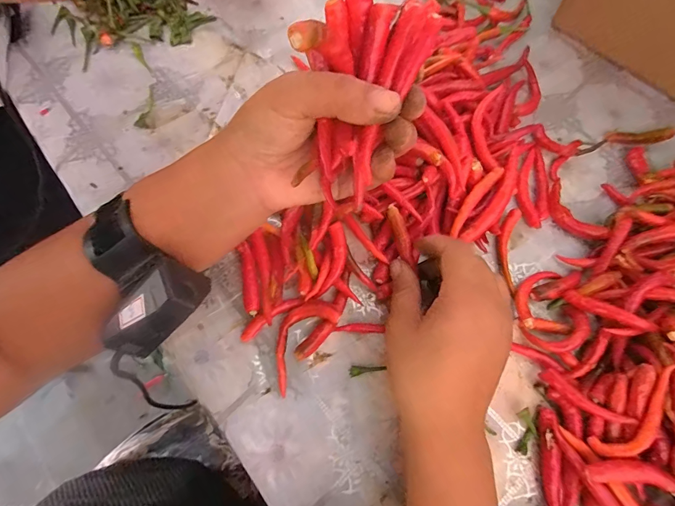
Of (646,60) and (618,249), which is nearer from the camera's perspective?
(618,249)

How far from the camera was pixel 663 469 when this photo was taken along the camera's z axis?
0.23 meters

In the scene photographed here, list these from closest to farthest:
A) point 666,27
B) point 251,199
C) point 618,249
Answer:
point 251,199
point 618,249
point 666,27

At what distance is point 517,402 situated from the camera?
0.27m

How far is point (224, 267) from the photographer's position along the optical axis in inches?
11.55

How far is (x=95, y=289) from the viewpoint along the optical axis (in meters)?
0.23

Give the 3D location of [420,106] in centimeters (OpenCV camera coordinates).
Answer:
(4.1, -7.3, 18.4)

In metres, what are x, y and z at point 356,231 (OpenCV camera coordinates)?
(0.015, -0.017, 0.290)

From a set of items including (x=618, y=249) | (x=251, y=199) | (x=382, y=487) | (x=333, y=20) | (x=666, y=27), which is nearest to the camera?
(x=333, y=20)

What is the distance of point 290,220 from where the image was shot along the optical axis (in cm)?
29.0

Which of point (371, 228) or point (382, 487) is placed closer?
point (382, 487)

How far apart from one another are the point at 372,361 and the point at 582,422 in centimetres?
15.0

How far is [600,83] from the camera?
0.37m

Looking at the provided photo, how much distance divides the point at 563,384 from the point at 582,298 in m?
0.07

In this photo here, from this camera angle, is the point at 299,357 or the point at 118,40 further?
the point at 118,40

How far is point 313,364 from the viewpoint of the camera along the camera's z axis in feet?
0.89

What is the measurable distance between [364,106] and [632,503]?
29.2 cm

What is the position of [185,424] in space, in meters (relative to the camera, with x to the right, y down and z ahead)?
(-0.184, 0.209, 0.451)

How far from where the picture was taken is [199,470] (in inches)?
15.41

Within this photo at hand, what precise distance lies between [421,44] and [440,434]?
0.634 ft

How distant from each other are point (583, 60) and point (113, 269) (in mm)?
468

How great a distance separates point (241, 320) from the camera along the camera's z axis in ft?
0.92

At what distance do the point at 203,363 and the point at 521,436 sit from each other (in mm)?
231
